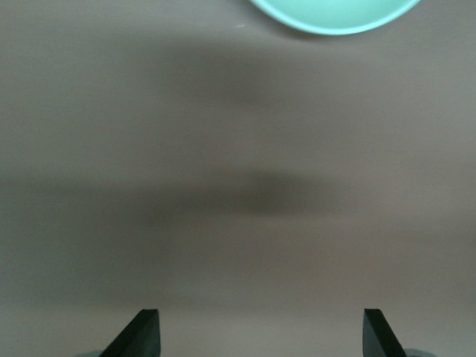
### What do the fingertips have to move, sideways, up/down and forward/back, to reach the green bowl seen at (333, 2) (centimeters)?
Expressed in the hand's own frame, the displacement to the green bowl is 4.2 cm to the right, 17.5 cm up and 7.2 cm forward.

